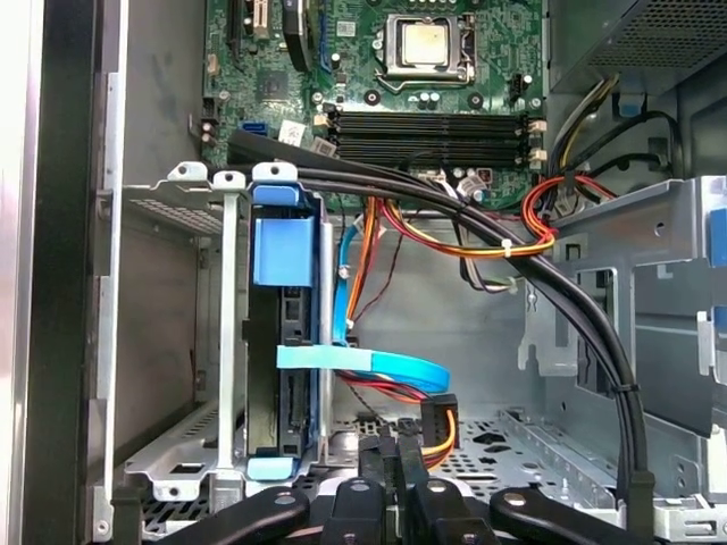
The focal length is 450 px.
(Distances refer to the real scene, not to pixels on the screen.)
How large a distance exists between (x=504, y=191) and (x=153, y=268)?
9.33 inches

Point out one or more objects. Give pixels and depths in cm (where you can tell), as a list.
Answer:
- disk (285, 376): 17.7 cm
- light blue ribbon cable (375, 363)

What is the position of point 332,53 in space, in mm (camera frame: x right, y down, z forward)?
(-23, -162, 322)

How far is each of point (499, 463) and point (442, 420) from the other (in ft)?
0.277

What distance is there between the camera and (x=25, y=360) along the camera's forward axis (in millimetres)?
158

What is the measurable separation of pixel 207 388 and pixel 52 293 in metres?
0.182

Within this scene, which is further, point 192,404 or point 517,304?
point 517,304

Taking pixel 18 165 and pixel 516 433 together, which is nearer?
pixel 18 165

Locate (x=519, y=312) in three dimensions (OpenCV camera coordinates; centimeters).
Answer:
(11.6, 2.6, 33.5)

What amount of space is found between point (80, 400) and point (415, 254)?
0.234m

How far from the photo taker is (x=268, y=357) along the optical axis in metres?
0.177

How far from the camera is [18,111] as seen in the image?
0.513 ft

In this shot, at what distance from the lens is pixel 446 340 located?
33.2 centimetres

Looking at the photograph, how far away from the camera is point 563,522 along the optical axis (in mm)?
95

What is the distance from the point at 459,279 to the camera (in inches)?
13.19

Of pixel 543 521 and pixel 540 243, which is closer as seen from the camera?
pixel 543 521

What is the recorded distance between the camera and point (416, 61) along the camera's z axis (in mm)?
318

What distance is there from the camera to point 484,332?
13.11 inches
